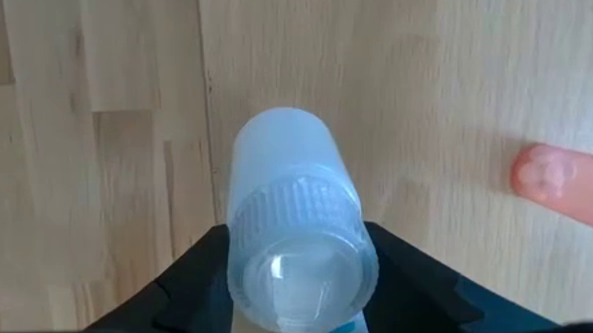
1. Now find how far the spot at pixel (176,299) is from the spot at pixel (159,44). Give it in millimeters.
approximately 236 mm
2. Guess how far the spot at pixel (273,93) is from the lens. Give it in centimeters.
approximately 14.5 cm
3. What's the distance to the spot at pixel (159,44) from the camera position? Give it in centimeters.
approximately 26.9 cm
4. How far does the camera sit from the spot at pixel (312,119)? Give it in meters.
approximately 0.129 m
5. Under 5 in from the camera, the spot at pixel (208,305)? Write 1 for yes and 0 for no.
1
